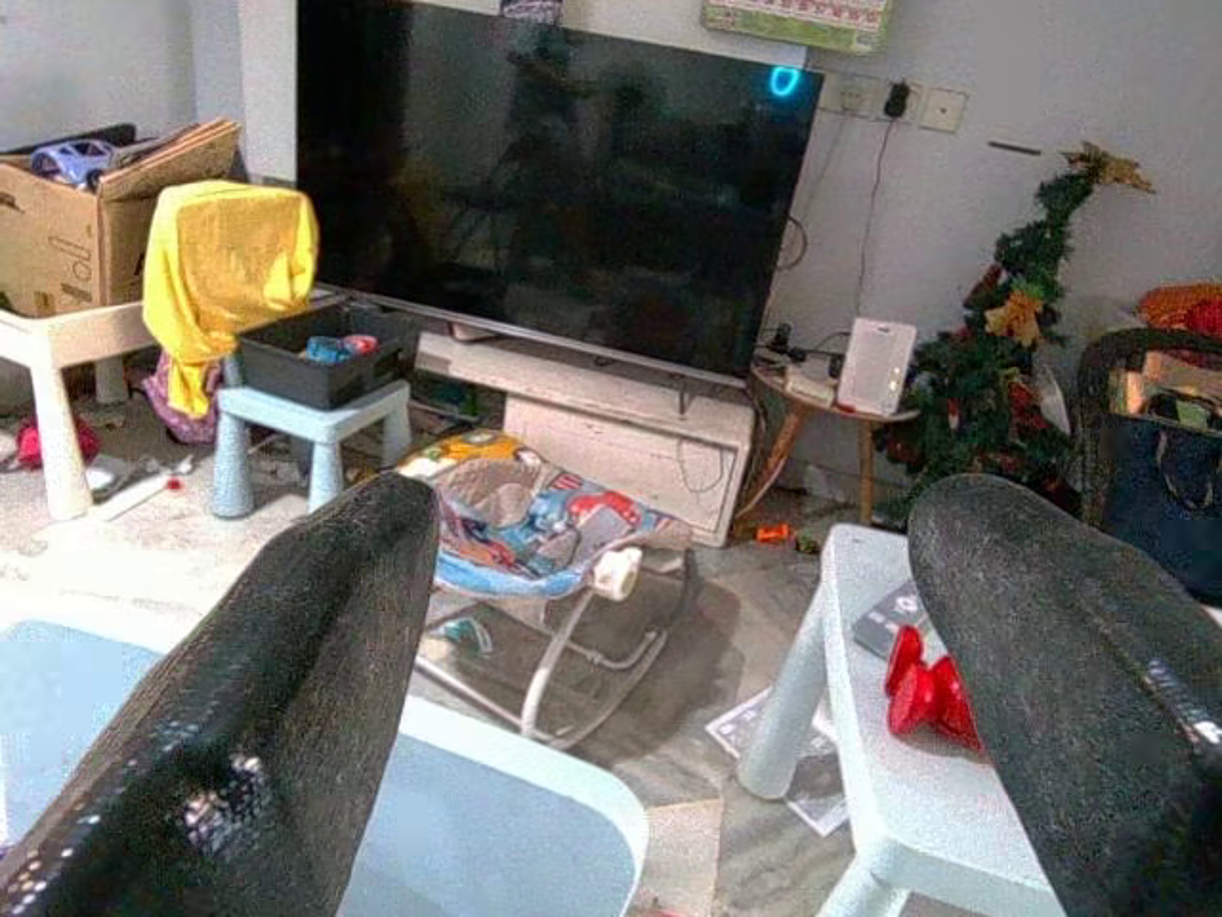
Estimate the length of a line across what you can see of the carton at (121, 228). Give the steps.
True span ≈ 21.9 cm
Edge pixels: (112, 172), (133, 300)
Span in the image = √((133 − 112)² + (300 − 172)²) = 130 px
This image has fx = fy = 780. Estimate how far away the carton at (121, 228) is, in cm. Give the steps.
Depth = focal length × true span ÷ span in the image = 780 × 21.9 ÷ 130 = 131.4 cm
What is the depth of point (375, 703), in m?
0.076
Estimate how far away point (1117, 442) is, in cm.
120.6
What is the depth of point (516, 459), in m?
1.532
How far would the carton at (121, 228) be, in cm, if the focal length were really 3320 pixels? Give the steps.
Depth = focal length × true span ÷ span in the image = 3320 × 21.9 ÷ 130 = 559.3 cm
